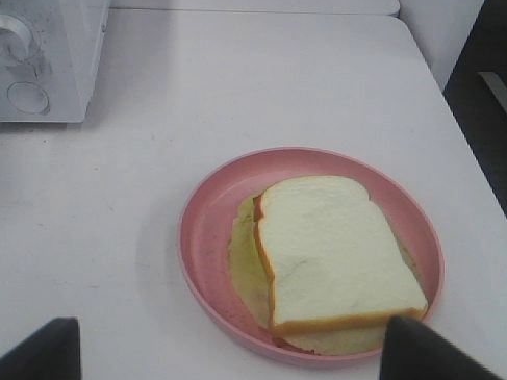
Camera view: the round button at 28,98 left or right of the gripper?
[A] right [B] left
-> B
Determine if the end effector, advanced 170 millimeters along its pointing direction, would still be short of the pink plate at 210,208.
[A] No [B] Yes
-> B
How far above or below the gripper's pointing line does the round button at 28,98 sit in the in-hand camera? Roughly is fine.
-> up by 4 millimeters
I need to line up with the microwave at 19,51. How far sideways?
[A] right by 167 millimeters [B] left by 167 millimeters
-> B
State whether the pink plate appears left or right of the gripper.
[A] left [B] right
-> A
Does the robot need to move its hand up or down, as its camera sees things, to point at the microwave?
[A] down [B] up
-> B
